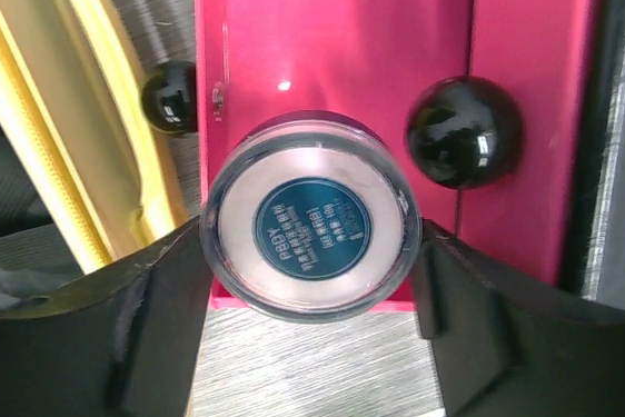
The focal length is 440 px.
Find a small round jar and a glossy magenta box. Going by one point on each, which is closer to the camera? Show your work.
Small round jar: at (311, 225), depth ~ 11.6 cm
Glossy magenta box: at (340, 10), depth ~ 19.7 cm
Depths: 11.6 < 19.7
Closer to the camera: small round jar
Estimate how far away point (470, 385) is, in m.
0.09
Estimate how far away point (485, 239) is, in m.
0.14
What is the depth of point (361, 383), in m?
0.32
